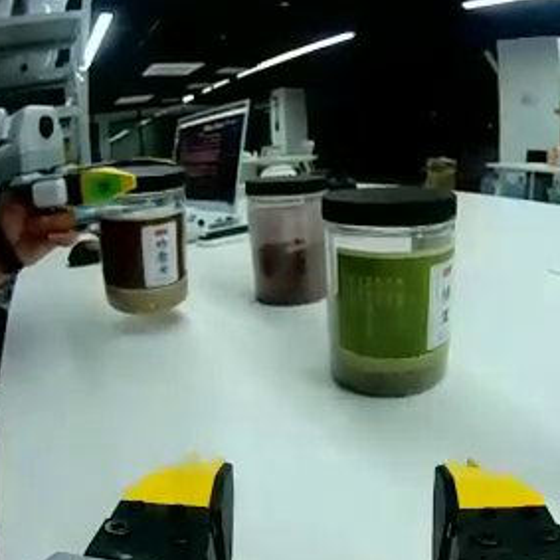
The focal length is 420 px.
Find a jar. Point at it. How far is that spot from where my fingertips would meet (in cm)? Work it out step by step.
Where the fingertips would meet: pixel (365, 443), depth ≈ 12.8 cm
Jar: pixel (390, 238), depth ≈ 22.3 cm
Forward = object depth − fingertip depth = 22.3 − 12.8 = 9.5 cm
Right of the fingertips ≈ 2.1 cm
Down from the fingertips ≈ -7.4 cm
Distance = √(forward² + right² + down²) = √(9.5² + 2.1² + (-7.4)²) = 12.2 cm
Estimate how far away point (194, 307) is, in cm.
41.5
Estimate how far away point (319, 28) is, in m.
4.457
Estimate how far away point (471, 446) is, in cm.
20.1
